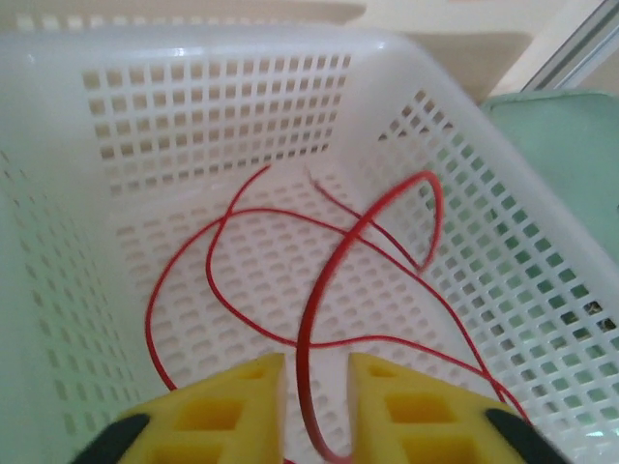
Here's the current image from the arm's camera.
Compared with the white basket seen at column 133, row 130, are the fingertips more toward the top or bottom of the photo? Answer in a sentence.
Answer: The fingertips are nearer the bottom of the photo than the white basket seen at column 133, row 130.
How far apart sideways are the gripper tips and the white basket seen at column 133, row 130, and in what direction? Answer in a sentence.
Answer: To line the gripper up with the white basket, it needs to move 10.0 cm left.
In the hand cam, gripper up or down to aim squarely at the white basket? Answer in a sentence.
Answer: Aiming the end effector at the white basket requires, in the camera image, a move up.
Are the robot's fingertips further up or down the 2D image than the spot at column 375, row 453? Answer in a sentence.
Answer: The robot's fingertips are further up in the 2D image.
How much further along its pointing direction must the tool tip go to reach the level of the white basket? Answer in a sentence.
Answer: Along the gripper's pointing direction, the white basket lies ahead of the fingertips by 14.3 cm.
